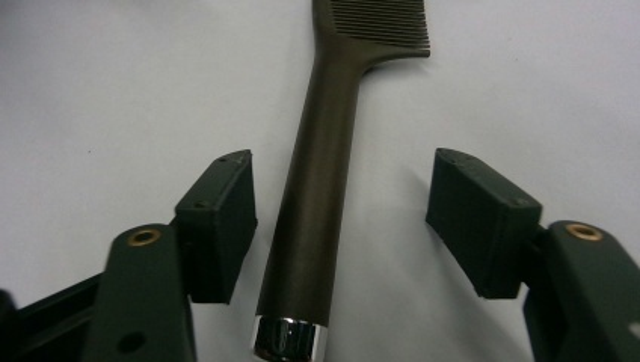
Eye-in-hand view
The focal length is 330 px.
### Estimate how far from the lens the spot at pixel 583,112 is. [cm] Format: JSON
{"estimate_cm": 11.6}

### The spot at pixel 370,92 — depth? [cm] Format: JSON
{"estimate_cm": 13.1}

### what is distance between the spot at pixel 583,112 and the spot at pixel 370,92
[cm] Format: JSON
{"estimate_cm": 7.6}

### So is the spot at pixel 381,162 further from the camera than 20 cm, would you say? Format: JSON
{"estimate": false}

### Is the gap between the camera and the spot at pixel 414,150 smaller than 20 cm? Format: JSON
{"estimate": true}

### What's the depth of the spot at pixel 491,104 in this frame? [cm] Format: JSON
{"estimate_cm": 12.2}

